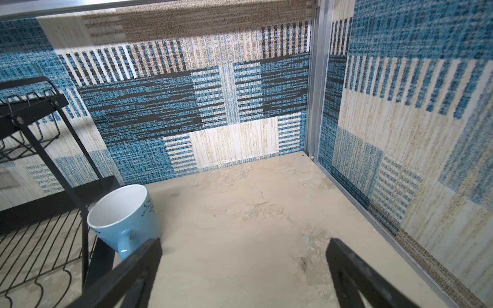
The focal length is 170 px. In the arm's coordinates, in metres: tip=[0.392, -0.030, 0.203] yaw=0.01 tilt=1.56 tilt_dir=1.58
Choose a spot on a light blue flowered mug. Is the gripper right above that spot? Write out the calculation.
Light blue flowered mug: at (138, 224)
Where the gripper would land: below the picture
Offset right in the picture ≈ -0.172 m
Offset up in the picture ≈ 0.120 m
Picture right, in the arm's axes = (cos(yaw), sin(yaw)) = (cos(0.01), sin(0.01)) = (1.000, 0.010)
Picture up, in the arm's axes = (-sin(yaw), cos(yaw)) = (-0.010, 1.000)
Move = offset right * picture right + offset up * picture up = -0.172 * (1.000, 0.010) + 0.120 * (-0.010, 1.000) = (-0.173, 0.118) m
Target = tip + move = (0.392, -0.030) + (-0.173, 0.118) = (0.219, 0.088) m
Distance to move = sqrt((-0.173)^2 + 0.118^2) = 0.209 m
Lined up (within 0.02 m)? 0.209 >= 0.02, so no
